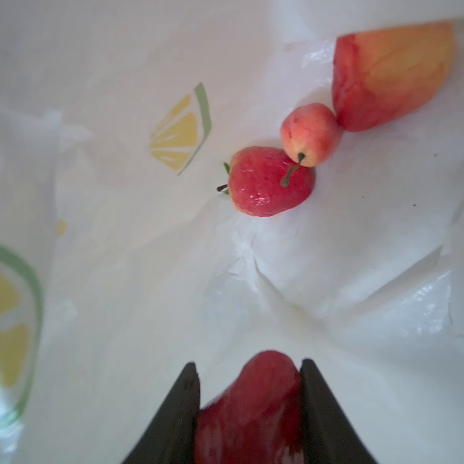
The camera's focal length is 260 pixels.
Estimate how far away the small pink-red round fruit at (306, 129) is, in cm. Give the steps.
Real size ≈ 3.8 cm
Edges: (290, 113), (331, 154)
Apparent size = √((331 - 290)² + (154 - 113)²) = 58 px
Depth = focal length · real size / apparent size = 260 · 3.8 / 58 = 17.0 cm
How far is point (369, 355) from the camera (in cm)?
16.9
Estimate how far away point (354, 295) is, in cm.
17.7
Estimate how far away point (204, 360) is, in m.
0.302
